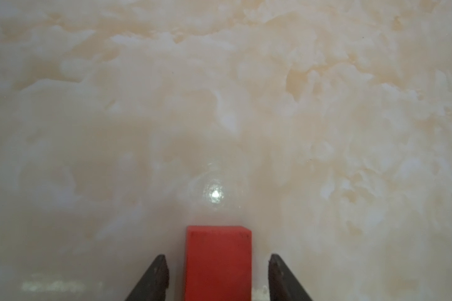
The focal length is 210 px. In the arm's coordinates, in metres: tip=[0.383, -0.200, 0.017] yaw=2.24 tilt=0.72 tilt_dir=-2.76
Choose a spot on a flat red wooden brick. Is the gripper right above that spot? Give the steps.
Flat red wooden brick: pixel (218, 290)
Where the gripper would land: (218, 267)
Gap right in the picture ≈ -0.004 m
Gap up in the picture ≈ -0.003 m
Picture right, in the arm's axes = (cos(yaw), sin(yaw)) = (cos(2.24), sin(2.24)) = (-0.620, 0.784)
Picture up, in the arm's axes = (-sin(yaw), cos(yaw)) = (-0.784, -0.620)
Move = gap right × picture right + gap up × picture up = -0.004 × (-0.620, 0.784) + (-0.003) × (-0.784, -0.620) = (0.005, -0.001) m
New position = tip + move = (0.383, -0.200) + (0.005, -0.001) = (0.388, -0.201) m
Length of the move = √(0.005² + (-0.001)²) = 0.005 m
Lined up (within 0.02 m)? 0.005 < 0.02, so yes
